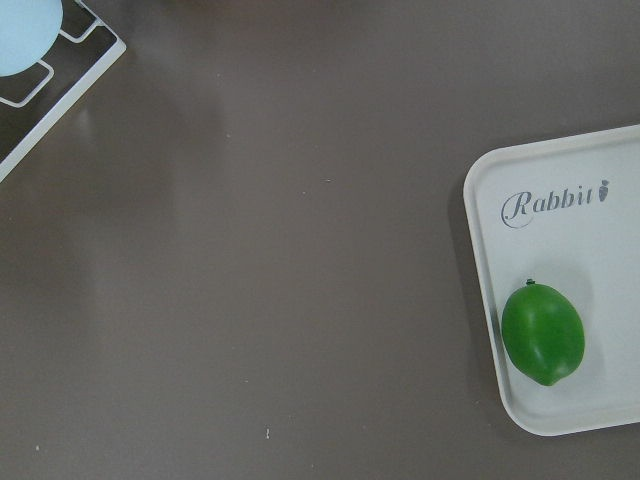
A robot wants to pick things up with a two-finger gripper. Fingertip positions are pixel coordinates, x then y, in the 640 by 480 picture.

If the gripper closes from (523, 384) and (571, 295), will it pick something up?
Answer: Yes

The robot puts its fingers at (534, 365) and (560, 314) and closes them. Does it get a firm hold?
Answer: No

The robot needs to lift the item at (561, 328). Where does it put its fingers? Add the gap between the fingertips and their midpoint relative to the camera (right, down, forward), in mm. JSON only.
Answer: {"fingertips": [[535, 387], [538, 273]], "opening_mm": 86, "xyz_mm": [164, 66, 352]}

